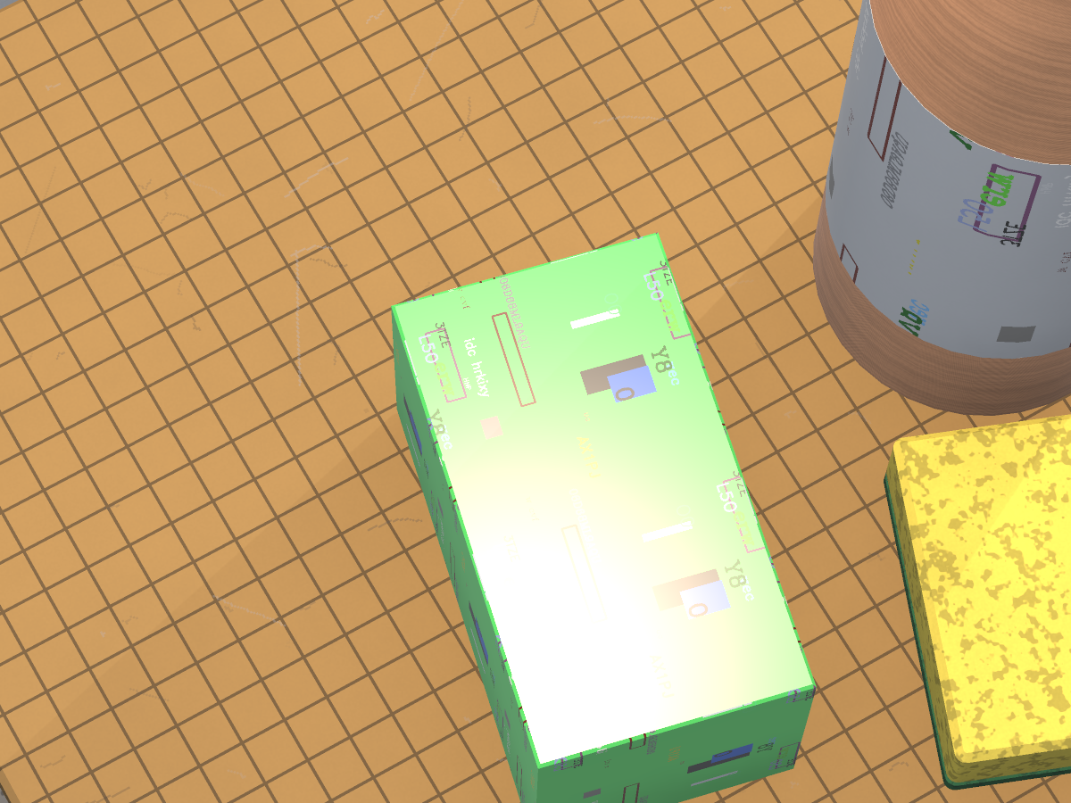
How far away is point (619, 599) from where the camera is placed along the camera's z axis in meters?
0.890

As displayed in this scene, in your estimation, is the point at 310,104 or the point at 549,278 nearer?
the point at 549,278

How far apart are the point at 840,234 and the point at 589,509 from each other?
0.349 ft

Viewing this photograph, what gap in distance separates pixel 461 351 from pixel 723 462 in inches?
2.73

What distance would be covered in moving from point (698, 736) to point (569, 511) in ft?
0.203

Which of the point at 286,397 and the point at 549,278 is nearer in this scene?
the point at 549,278

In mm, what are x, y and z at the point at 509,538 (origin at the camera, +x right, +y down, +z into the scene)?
(-6, 33, 895)

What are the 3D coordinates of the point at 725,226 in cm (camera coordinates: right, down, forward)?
(5.1, -4.7, 100.4)

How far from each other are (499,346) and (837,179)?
9.7 cm

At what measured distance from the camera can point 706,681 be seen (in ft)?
2.895

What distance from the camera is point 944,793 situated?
3.107 feet

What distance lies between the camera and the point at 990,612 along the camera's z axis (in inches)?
36.83

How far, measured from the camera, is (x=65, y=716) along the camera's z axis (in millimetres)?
951

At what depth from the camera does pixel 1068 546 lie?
942 mm

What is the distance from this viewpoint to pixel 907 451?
3.120ft

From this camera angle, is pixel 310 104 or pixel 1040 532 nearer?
pixel 1040 532

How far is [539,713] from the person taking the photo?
2.884ft
